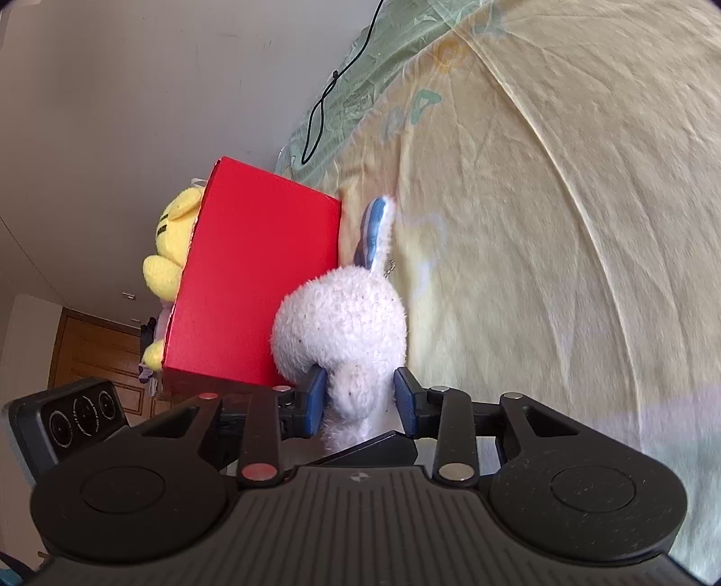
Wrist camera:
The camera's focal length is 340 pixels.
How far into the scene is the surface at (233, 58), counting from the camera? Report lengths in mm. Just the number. 505
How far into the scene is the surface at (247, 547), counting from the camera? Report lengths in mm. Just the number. 36
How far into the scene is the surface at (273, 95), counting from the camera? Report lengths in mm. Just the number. 601
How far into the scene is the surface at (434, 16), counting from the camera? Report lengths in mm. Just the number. 258
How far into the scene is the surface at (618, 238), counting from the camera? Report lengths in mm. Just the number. 95
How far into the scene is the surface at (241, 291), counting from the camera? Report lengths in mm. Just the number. 242
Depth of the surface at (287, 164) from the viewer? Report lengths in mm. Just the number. 627
